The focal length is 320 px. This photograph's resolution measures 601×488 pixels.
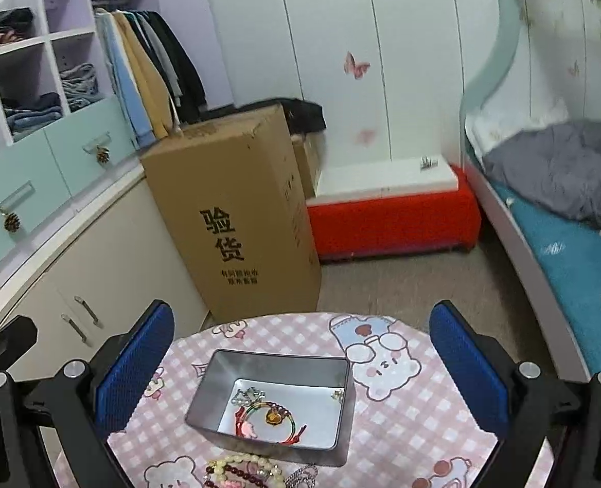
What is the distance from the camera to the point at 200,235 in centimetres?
107.6

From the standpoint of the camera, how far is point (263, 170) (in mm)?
891

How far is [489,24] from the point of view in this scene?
39.63 inches

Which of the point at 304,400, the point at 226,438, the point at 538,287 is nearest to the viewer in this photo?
the point at 226,438

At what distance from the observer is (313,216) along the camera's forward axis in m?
1.361

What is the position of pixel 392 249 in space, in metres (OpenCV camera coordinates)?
(0.420, 0.030, 1.419)

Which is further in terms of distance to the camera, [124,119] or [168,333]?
[124,119]

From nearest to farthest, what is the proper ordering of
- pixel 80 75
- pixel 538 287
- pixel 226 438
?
pixel 226 438
pixel 538 287
pixel 80 75

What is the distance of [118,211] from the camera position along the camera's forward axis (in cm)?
87.0

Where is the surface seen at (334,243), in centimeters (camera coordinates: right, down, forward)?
(15.4, -0.2, 143.5)

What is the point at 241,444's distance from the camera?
0.816 feet

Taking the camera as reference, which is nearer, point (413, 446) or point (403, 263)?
point (413, 446)

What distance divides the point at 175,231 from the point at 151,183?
197mm

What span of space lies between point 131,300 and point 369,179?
1092 mm

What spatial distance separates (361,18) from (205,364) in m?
1.426

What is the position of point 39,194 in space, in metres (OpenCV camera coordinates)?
(-0.731, -0.117, 0.659)

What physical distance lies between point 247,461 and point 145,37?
1.385 meters

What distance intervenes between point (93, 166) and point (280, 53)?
966 millimetres

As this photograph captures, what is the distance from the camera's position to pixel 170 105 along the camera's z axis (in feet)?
3.617

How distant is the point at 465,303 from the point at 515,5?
54.89 inches

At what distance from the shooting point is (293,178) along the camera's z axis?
3.733 ft

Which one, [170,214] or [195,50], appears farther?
[195,50]

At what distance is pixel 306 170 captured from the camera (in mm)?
1300
